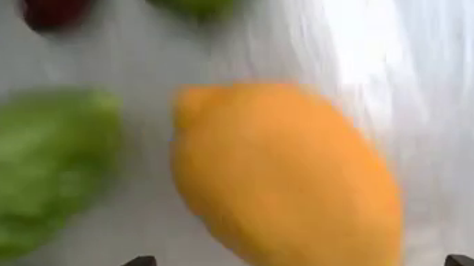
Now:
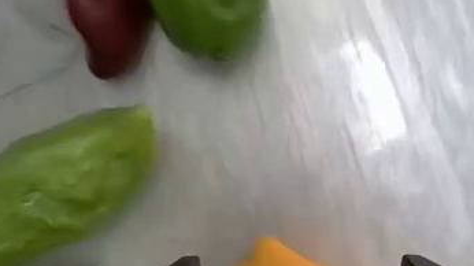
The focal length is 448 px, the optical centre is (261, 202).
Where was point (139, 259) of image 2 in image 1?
[102, 261]
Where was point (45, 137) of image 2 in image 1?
out of view
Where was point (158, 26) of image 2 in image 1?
out of view
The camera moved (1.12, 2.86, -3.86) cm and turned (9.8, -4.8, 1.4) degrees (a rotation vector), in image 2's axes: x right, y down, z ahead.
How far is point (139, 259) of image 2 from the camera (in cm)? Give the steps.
Match in image 1: (102, 261)
Lens distortion: small
Without the rotation = (102, 261) rotated by (-9.8, 4.8, -1.4) degrees = (140, 342)
Parallax in y = 342 - 259 = 83 px
Pixels from centre = 342 - 202 = 140 px
Depth = (focal length * move down - pixels from centre * move ahead) / parallax = (448 * 2.86 - 140 * (-3.86)) / 83 = (1281.28 - (-540.4)) / 83 = 1821.68 / 83 = 21.9 cm
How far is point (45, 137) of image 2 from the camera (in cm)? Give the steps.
Match in image 1: out of view, so can't triangulate
Estimated depth ~ 17.7 cm
